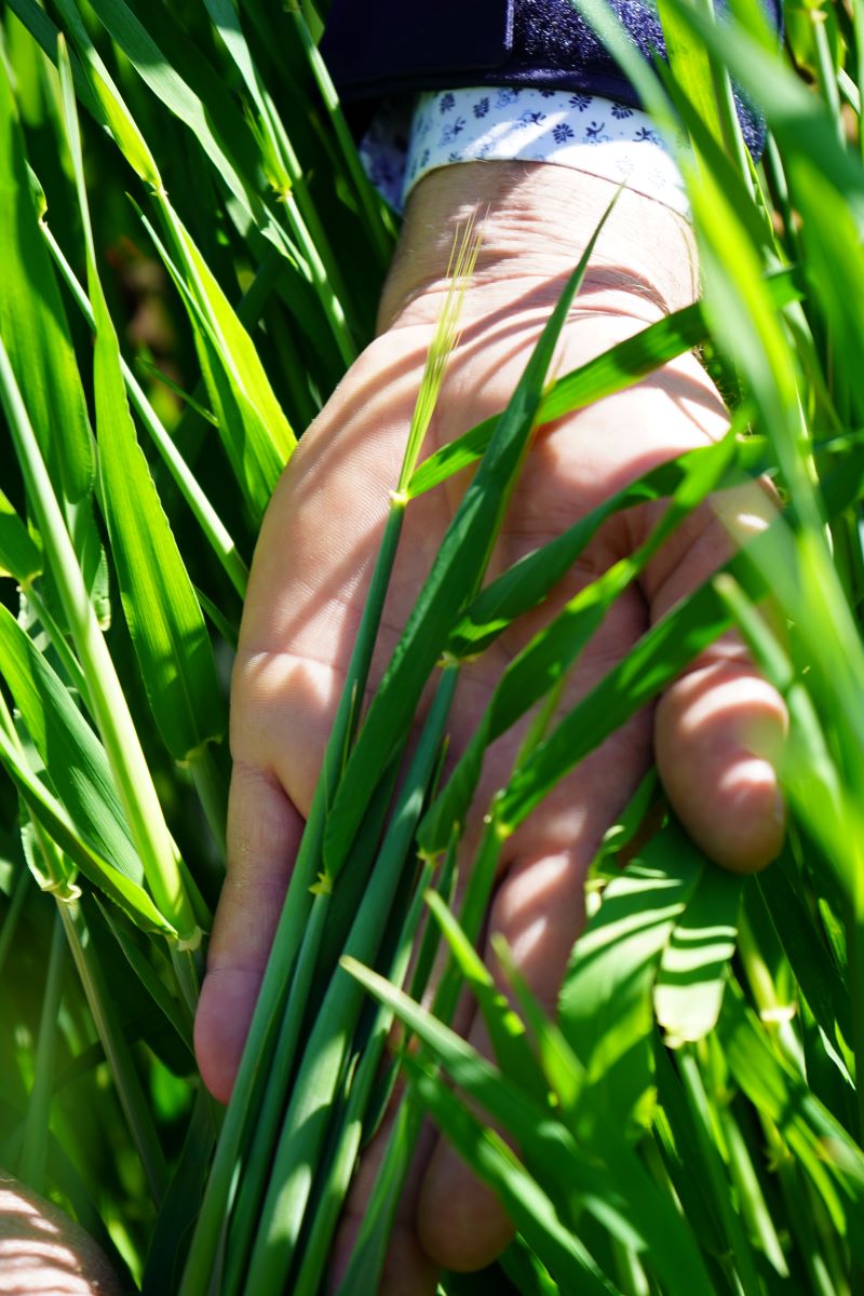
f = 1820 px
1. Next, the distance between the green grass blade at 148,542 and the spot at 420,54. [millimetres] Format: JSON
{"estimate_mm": 186}
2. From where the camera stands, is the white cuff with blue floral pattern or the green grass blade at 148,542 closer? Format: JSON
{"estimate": "green grass blade"}
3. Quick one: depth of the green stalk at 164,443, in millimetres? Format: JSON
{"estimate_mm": 364}
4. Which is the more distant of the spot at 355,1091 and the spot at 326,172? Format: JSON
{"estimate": "spot at 326,172"}
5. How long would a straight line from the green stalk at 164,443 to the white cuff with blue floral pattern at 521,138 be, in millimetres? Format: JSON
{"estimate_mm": 149}
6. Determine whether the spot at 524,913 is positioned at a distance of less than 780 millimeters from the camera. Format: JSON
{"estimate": true}
